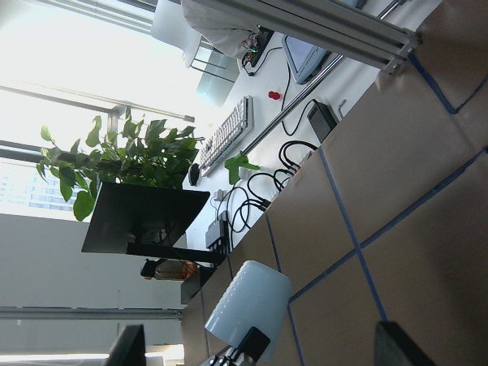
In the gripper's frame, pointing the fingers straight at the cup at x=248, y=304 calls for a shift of 0.3 inches right and 3.8 inches down.
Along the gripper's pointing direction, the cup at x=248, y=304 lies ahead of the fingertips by 10.2 inches.
